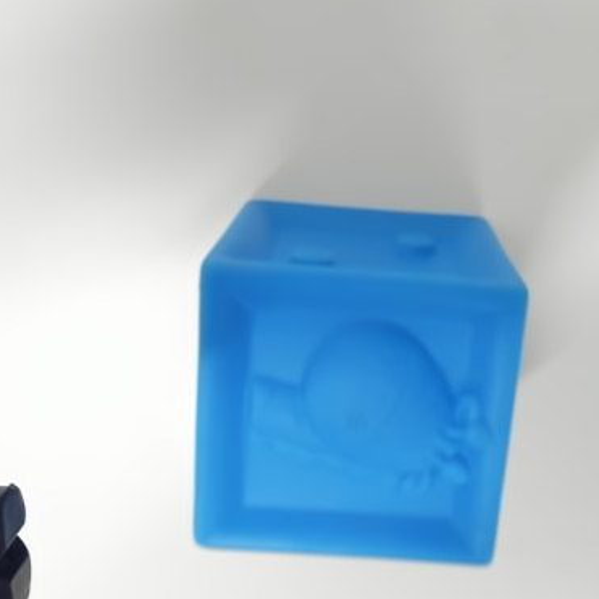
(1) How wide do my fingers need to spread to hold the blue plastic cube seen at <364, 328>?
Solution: about 2.1 inches
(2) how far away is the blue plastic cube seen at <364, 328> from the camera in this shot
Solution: about 5.4 inches
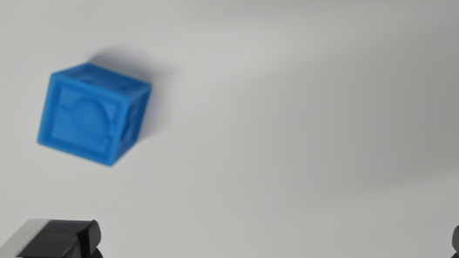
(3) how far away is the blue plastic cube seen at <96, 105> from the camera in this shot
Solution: about 12.1 inches
